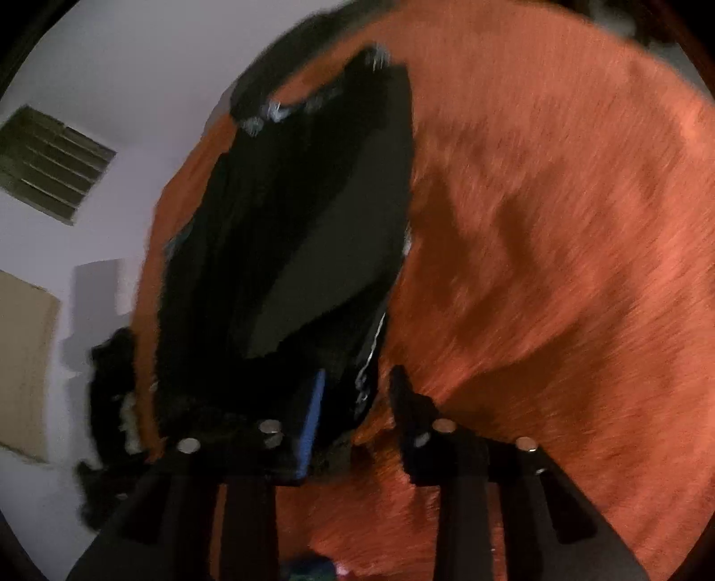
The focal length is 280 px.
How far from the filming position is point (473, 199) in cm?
13.1

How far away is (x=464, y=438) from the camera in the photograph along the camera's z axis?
2.96 inches

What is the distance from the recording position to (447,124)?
0.15 metres

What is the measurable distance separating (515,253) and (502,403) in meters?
0.07

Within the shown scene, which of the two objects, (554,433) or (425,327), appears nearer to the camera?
(554,433)

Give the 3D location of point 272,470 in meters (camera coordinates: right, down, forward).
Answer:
(-0.025, 0.050, 0.067)

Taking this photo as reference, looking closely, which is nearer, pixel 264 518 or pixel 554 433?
pixel 264 518

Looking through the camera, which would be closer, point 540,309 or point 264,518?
point 264,518

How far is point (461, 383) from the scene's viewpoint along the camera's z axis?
0.380 feet

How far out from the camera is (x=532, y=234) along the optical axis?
0.11 m

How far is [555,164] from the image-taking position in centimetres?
9.9

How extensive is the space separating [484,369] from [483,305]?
0.095ft

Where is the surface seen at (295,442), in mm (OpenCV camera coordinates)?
(-21, 47, 80)

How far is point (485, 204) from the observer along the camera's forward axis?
125 millimetres

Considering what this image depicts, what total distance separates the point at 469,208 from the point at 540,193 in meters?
0.04

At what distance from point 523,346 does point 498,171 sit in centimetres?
9.1

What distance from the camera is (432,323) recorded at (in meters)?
0.13

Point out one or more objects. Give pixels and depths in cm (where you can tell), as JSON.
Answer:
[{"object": "orange blanket", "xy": [558, 223], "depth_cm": 9.6}, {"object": "black garment", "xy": [286, 223]}, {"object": "wall vent", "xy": [48, 165]}]
